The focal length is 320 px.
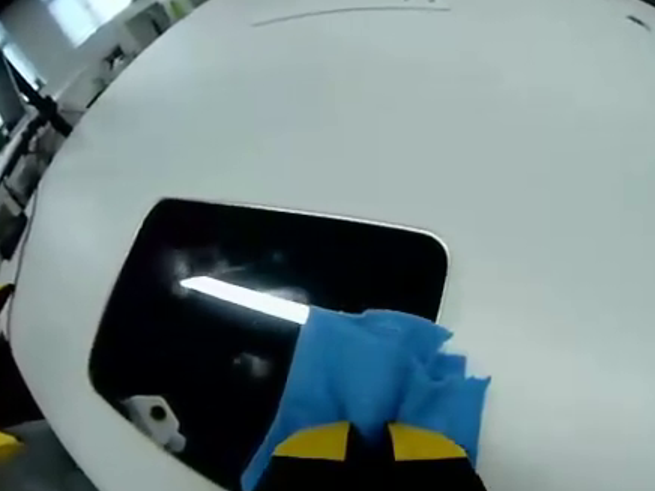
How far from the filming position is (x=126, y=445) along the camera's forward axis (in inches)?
5.97

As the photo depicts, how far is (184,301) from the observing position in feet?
0.595

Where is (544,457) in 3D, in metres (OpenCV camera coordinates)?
(0.098, 0.094, 0.094)

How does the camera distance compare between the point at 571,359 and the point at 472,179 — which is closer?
the point at 571,359

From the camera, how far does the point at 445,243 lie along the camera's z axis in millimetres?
157

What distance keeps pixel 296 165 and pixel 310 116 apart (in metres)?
0.054

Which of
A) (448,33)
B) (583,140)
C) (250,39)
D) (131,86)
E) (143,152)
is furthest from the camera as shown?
(131,86)

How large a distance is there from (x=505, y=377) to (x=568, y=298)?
0.055 metres

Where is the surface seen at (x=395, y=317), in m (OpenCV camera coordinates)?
(0.026, 0.027, 0.115)

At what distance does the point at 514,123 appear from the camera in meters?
0.185

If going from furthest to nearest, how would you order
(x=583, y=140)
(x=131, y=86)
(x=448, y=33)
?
(x=131, y=86) → (x=448, y=33) → (x=583, y=140)

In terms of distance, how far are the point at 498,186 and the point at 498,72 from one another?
0.136m

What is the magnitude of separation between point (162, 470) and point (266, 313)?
0.125m

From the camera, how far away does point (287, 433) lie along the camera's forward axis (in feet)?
0.369

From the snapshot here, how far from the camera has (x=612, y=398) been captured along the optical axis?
9.4cm

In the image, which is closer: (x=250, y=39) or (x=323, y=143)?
(x=323, y=143)

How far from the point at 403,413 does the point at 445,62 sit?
0.276 meters

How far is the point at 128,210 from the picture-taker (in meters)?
0.257

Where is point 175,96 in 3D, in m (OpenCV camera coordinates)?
(-0.200, -0.199, 0.348)

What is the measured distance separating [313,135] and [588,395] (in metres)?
0.237

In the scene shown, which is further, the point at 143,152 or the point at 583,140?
the point at 143,152

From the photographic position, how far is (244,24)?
42.8 centimetres

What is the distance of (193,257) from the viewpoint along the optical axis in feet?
0.638
